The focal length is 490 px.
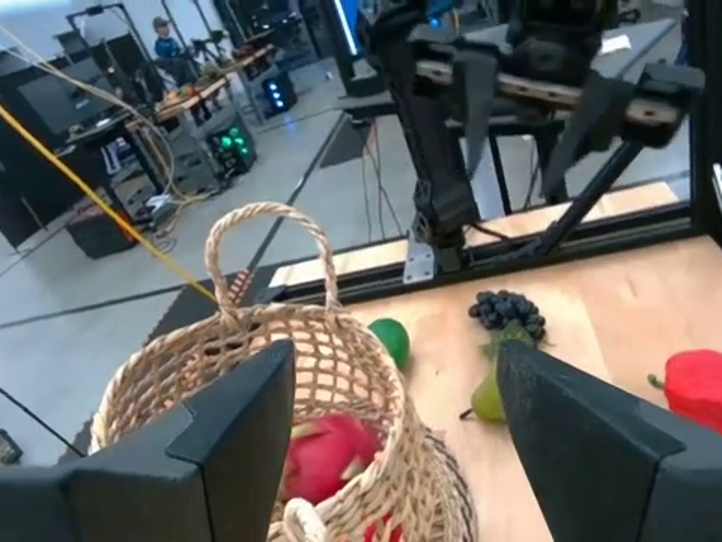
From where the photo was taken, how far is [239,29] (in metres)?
5.363

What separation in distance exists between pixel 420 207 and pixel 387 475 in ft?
1.577

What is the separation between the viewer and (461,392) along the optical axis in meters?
0.598

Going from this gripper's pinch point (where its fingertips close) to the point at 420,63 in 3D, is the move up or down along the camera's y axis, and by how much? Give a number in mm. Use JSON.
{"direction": "up", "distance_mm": 166}

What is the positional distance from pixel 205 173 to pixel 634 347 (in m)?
4.935

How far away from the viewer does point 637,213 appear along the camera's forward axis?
2.459 ft

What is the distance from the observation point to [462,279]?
30.71 inches

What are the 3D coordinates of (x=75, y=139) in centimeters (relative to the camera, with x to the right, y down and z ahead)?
(-238.7, -110.3, 404.8)

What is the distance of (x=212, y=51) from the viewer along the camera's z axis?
5239 millimetres

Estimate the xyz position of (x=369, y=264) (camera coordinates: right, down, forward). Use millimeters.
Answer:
(16, -13, 923)

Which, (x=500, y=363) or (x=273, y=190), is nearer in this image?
(x=500, y=363)

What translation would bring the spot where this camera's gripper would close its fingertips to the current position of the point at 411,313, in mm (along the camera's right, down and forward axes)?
(69, 47, 653)

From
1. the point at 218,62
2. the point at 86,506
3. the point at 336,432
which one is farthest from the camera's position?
the point at 218,62

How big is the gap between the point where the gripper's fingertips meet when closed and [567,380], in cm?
3.8

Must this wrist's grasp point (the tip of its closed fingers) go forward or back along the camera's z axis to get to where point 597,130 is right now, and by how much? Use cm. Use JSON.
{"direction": "forward", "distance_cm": 20.2}

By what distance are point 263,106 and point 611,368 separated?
239.01 inches

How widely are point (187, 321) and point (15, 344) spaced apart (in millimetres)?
1597

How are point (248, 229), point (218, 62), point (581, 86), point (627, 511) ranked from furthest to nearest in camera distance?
point (218, 62) > point (248, 229) > point (581, 86) > point (627, 511)

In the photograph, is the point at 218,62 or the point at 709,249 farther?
the point at 218,62

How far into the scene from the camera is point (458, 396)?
59.3 cm

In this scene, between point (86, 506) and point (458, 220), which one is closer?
point (86, 506)

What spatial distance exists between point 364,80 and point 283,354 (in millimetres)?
1527

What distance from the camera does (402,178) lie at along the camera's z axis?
11.846 feet

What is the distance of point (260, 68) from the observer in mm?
5795

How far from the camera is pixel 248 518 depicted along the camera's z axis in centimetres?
7.0

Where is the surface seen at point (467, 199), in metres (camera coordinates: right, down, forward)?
(0.160, -0.108, 0.735)

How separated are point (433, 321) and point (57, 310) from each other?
3877 millimetres
